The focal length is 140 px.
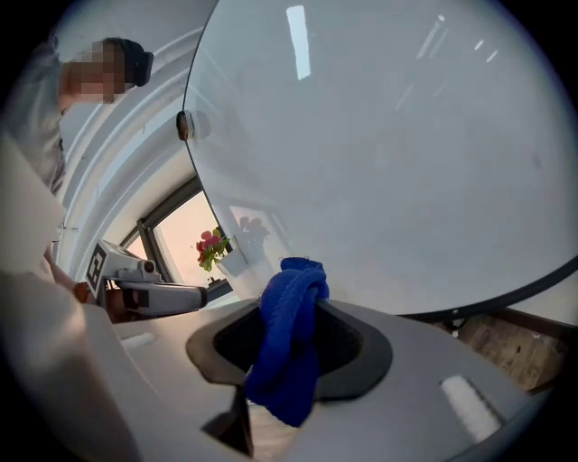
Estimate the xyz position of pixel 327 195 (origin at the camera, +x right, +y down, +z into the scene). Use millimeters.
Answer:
(44, -40, 155)

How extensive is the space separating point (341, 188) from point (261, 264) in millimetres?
277

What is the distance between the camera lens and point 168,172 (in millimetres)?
720

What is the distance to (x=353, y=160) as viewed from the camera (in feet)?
0.39

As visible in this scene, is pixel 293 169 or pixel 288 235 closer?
pixel 293 169

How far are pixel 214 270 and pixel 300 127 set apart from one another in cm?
109.4

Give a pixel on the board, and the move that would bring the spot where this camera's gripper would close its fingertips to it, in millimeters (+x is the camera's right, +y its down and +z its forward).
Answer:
(407, 153), offset (107, -117, -21)

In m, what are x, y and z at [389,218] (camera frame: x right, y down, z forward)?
(0.099, -0.010, 0.118)

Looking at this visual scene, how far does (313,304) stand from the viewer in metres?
0.09

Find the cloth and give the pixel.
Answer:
(289, 348)

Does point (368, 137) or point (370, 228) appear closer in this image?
point (368, 137)

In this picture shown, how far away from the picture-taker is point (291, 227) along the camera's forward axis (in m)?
0.22

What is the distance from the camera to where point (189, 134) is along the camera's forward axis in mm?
358

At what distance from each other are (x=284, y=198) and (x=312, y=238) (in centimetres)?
7.2

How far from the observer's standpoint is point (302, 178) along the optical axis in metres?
0.17

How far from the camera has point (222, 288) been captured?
0.92 metres

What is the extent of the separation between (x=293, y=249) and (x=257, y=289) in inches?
10.62

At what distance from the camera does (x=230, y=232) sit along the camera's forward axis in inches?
16.01

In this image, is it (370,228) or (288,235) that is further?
(288,235)
